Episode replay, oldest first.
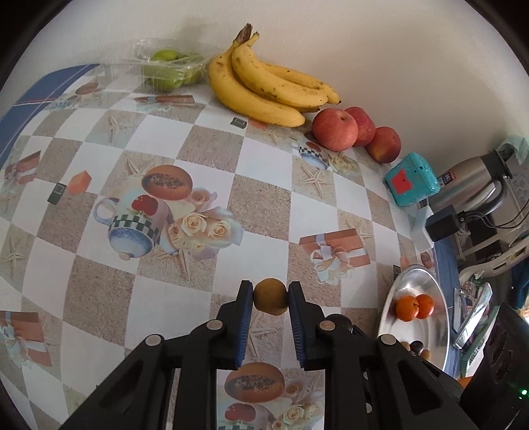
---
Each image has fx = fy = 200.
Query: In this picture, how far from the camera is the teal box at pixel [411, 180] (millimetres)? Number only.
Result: 288
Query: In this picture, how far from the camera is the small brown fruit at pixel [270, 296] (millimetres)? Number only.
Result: 121
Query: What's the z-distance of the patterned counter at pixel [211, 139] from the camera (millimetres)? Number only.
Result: 219
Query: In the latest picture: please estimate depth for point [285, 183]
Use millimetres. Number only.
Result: 235
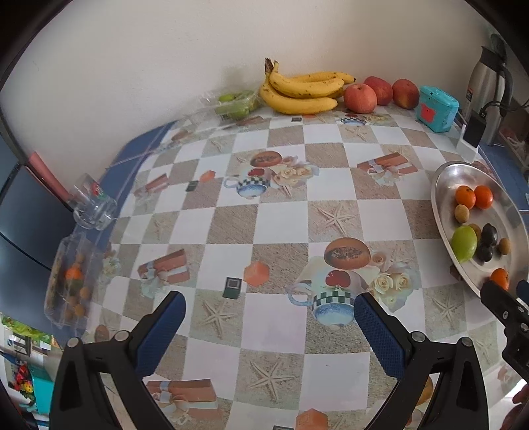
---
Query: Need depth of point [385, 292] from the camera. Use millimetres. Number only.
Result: 186
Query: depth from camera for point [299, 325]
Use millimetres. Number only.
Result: 191
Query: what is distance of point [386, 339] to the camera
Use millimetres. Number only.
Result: 68
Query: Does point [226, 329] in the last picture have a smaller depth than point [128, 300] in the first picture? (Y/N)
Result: N
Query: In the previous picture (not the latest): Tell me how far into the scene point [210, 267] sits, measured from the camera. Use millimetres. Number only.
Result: 168
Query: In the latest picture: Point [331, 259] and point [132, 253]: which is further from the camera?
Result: point [132, 253]
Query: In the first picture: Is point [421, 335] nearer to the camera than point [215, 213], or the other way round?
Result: point [215, 213]
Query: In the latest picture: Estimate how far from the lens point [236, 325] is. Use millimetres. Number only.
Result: 205
